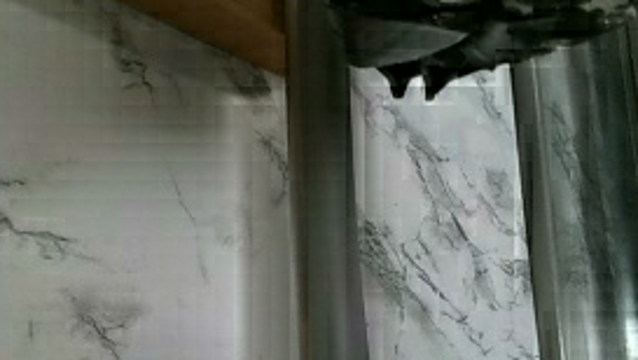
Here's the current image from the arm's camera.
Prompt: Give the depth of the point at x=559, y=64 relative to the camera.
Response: 324 mm

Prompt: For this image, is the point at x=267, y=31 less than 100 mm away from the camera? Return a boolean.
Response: false

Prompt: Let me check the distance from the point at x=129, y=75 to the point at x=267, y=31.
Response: 41 mm

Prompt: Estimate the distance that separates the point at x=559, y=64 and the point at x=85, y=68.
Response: 219 mm

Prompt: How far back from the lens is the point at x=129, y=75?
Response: 190 mm

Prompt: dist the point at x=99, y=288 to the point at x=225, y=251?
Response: 39 mm

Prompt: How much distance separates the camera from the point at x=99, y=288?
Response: 171 mm

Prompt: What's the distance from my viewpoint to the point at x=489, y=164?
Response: 293 mm

